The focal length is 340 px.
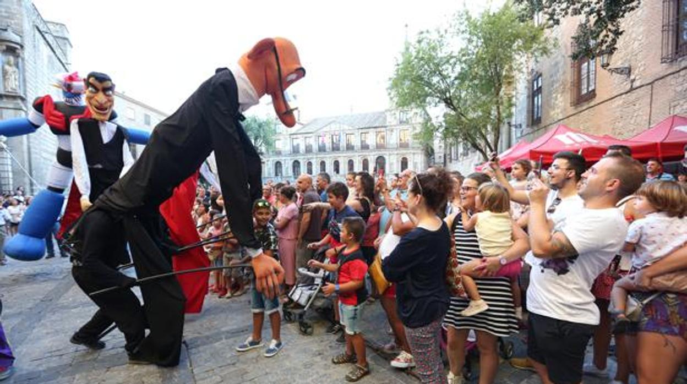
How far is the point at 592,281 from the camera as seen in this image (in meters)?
1.99

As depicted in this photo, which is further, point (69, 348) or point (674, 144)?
point (674, 144)

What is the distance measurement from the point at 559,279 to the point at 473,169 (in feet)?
74.2

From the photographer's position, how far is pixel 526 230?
3.26 m

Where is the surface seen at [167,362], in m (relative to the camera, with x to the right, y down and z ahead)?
(-1.45, 1.41, 2.81)

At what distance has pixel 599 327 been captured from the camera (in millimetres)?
2920

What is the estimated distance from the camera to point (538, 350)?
2.20m

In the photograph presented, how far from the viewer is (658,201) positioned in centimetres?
211

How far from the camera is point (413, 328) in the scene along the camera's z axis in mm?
2238

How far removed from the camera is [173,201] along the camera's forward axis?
290cm

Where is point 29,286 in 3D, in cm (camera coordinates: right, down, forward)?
(-533, 161, 579)

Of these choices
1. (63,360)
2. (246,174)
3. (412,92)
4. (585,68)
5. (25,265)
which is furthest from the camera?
(412,92)

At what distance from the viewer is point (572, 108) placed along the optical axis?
12.0m

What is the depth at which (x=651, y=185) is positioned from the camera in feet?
7.08

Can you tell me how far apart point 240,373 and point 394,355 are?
139 cm

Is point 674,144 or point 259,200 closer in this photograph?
point 259,200

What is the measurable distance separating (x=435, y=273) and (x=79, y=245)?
8.63 ft

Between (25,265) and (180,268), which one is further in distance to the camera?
(25,265)

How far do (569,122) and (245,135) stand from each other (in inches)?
523

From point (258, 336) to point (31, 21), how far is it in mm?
22017

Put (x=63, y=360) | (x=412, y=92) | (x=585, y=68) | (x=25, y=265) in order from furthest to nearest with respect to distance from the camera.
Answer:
(x=412, y=92) → (x=585, y=68) → (x=25, y=265) → (x=63, y=360)

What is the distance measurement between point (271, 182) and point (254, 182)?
6.31 metres

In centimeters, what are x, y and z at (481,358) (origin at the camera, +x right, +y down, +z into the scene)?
(103, 123, 253)
